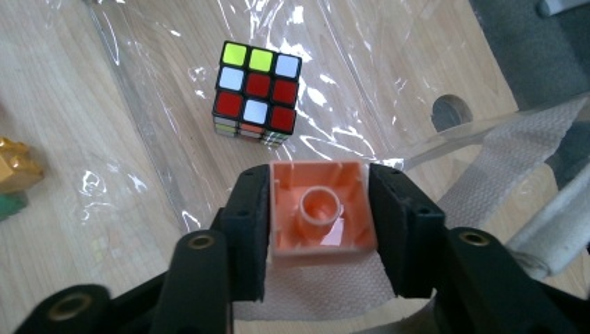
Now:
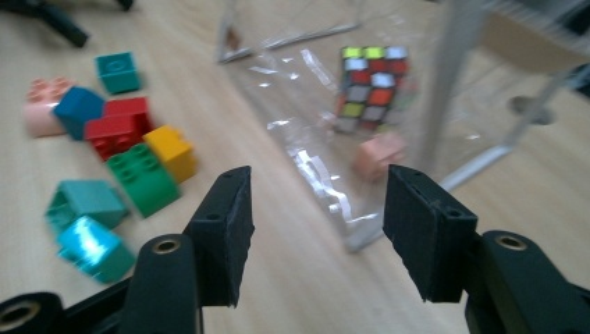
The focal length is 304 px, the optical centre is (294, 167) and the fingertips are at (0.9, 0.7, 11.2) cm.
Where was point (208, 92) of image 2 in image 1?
[68, 61]
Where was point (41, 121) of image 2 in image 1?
out of view
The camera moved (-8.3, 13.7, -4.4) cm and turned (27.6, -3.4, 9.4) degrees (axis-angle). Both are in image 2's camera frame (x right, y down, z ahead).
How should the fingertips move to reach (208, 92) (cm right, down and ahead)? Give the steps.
Same point in image 1: (68, 61)
Lens distortion: small
Corrected for the turn = (68, 61) rotated by (-27.6, 3.4, -9.4) degrees = (97, 247)
Shift in y = 247 - 92 = 155 px
Pixels from centre = 247 - 167 = 80 px
Depth = (focal length · move down - pixels from centre · move ahead) / shift = (304 · 13.7 - 80 · (-4.4)) / 155 = (4164.8 - (-352)) / 155 = 4516.8 / 155 = 29.1 cm
Right of the camera = (x - centre x) · depth / focal length = (208 - 294) · 29.1 / 304 = -8.2 cm
Down from the camera = (y - centre y) · depth / focal length = (92 - 167) · 29.1 / 304 = -7.2 cm
From the fingertips = (right, down, depth) - fingertips = (-8.2, -7.2, 29.1) - (0.9, 0.7, 11.2) = (-9.1, -7.9, 17.9) cm
Between the fingers? no
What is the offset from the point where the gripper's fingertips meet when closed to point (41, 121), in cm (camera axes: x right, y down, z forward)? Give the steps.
Same point in image 1: out of view, so can't triangulate
Estimated depth ≈ 24.0 cm
Right of the camera ≈ -20.2 cm
Down from the camera ≈ -3.6 cm
From the fingertips = (right, down, depth) - fingertips = (-20.2, -3.6, 24.0) - (0.9, 0.7, 11.2) = (-21.1, -4.3, 12.8) cm
Between the fingers? no
